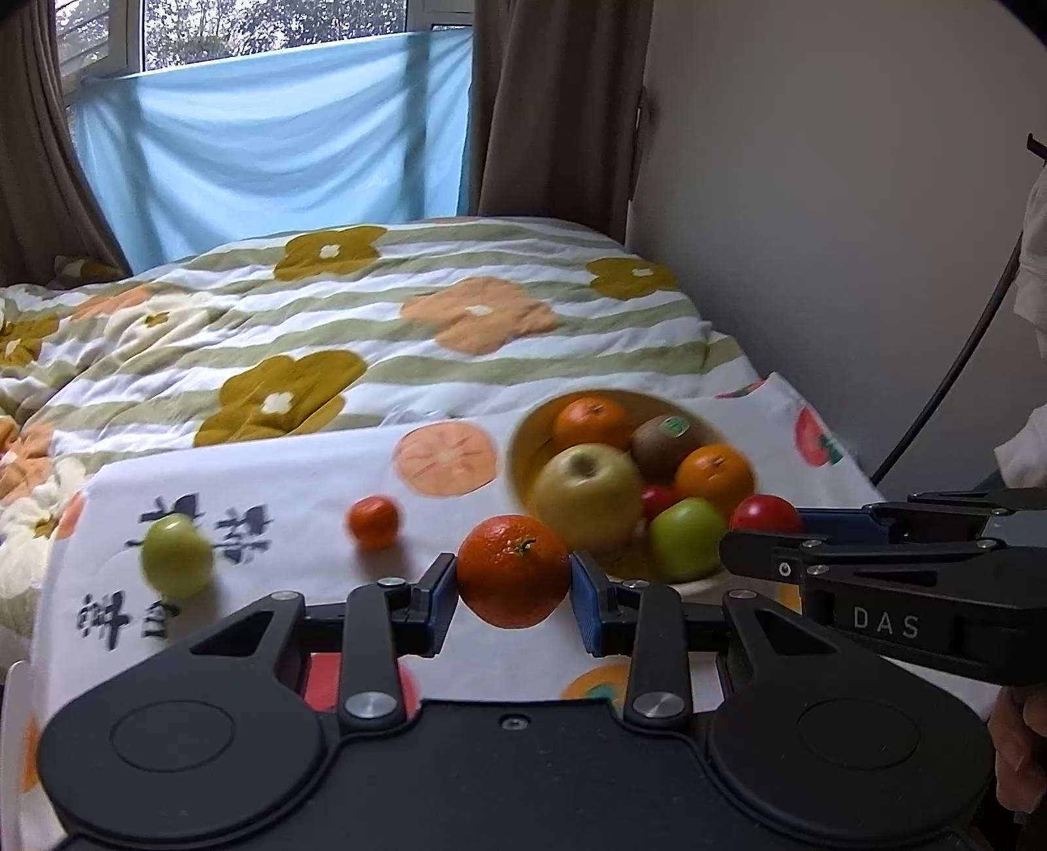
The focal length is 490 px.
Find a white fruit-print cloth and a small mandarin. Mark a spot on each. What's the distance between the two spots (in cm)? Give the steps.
White fruit-print cloth: at (275, 472), depth ≈ 35.9 cm
Small mandarin: at (372, 520), depth ≈ 30.6 cm
Difference in the image plane ≈ 10.5 cm
Depth difference = 35.9 - 30.6 = 5.3 cm
Straight-line distance = sqrt(difference in the image plane^2 + depth difference^2) = sqrt(10.5^2 + 5.3^2) = 11.8 cm
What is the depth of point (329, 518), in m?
0.33
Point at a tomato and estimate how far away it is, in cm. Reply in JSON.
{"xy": [765, 514], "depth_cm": 17.6}
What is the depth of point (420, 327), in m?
0.84
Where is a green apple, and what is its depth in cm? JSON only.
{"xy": [176, 556], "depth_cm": 25.0}
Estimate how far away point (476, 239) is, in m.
1.12
